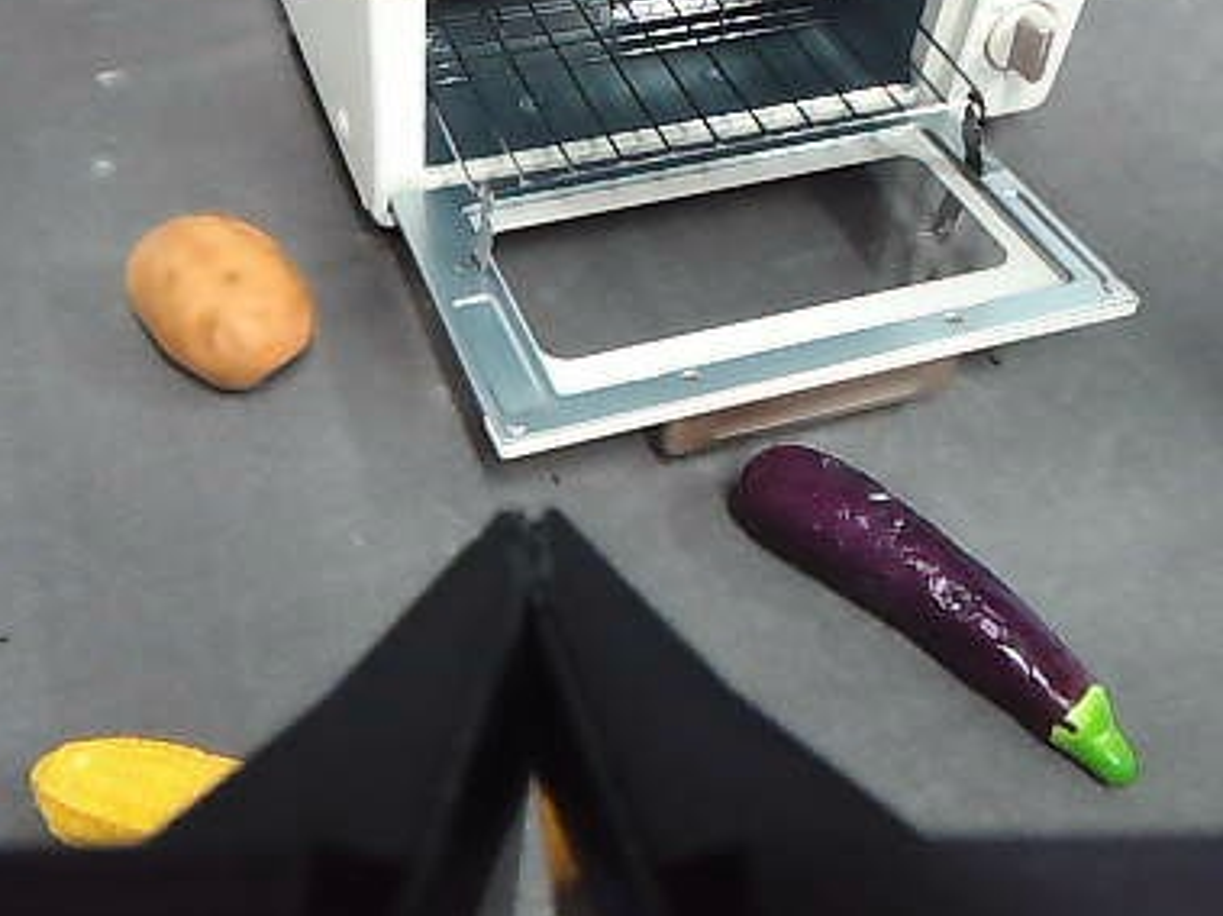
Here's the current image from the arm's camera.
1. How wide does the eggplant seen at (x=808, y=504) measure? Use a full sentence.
The physical width of the eggplant seen at (x=808, y=504) comes out to 35mm.
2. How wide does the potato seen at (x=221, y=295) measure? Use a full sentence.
The physical width of the potato seen at (x=221, y=295) comes out to 63mm.
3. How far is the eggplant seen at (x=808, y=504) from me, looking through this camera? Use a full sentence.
The eggplant seen at (x=808, y=504) is at a depth of 556mm.
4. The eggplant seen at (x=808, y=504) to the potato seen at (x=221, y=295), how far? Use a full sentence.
Taking depth into account, the eggplant seen at (x=808, y=504) and the potato seen at (x=221, y=295) are 246mm apart.
